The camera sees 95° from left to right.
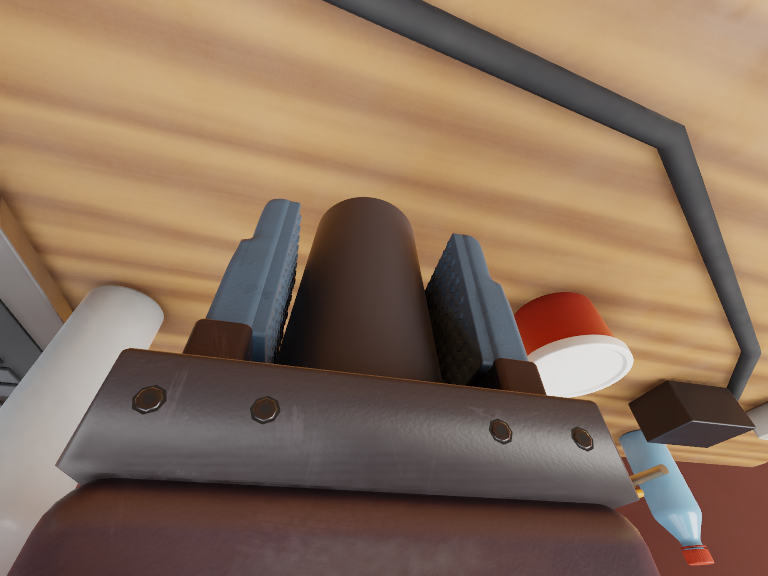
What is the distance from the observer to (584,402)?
77 mm

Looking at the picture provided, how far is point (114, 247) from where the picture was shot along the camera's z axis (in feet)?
0.881

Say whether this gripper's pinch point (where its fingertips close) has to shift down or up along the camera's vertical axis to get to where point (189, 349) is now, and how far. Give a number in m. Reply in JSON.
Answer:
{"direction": "down", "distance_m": 0.023}

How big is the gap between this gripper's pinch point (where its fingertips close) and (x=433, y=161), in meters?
0.119

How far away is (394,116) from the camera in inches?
7.91

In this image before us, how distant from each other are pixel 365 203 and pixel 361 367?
7.5 cm

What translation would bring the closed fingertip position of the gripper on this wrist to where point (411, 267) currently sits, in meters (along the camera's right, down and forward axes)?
(0.015, 0.004, -0.009)

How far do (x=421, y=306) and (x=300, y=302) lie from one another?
0.037 metres

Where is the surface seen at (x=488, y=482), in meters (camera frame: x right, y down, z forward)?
(0.018, 0.033, 0.060)

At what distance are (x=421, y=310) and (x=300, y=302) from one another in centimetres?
3.7

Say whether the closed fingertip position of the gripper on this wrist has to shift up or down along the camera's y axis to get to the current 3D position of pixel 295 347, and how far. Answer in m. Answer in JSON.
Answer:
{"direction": "down", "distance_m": 0.026}

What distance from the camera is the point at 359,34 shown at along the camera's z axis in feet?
0.567

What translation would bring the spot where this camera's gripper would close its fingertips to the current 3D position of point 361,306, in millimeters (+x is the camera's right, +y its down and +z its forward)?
(0, 16, -34)

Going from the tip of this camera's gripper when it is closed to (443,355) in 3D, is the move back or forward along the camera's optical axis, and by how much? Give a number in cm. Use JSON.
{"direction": "back", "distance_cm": 2.0}

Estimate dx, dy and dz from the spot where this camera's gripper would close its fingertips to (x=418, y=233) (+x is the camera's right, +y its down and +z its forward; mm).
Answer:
(31, -29, 131)

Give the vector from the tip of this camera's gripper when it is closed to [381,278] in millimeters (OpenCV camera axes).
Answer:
(5, 8, -24)

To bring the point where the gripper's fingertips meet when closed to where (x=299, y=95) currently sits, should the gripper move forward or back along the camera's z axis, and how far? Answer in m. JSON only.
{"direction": "forward", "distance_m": 0.062}

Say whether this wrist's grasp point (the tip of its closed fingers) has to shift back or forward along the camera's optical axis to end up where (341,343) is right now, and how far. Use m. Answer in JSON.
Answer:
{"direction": "back", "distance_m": 0.043}

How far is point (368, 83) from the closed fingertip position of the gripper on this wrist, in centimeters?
11.4

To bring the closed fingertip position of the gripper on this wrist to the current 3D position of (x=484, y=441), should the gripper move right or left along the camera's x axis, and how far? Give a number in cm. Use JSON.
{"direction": "right", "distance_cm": 2.4}
